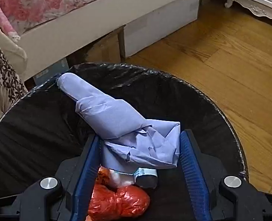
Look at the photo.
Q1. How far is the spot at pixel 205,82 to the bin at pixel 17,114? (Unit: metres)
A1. roughly 0.939 m

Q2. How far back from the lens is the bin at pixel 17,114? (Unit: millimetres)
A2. roughly 246 mm

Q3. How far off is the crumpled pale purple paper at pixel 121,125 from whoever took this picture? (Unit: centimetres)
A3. roughly 11.0 cm

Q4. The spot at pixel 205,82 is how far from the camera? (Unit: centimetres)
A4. roughly 104.9 cm

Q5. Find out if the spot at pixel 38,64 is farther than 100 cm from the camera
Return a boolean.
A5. false

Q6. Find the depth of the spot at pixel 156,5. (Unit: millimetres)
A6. roughly 1018 mm

